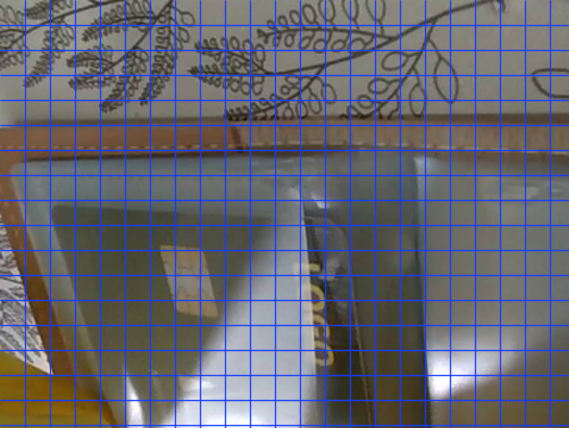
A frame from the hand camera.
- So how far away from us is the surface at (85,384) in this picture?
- about 12.3 centimetres
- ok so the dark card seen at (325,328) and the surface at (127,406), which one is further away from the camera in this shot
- the surface at (127,406)
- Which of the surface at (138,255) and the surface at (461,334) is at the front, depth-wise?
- the surface at (461,334)
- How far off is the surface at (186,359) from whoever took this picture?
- about 10.6 centimetres
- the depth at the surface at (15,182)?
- about 11.3 centimetres
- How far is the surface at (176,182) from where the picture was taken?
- about 9.5 centimetres
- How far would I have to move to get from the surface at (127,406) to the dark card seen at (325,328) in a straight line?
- about 5.2 centimetres
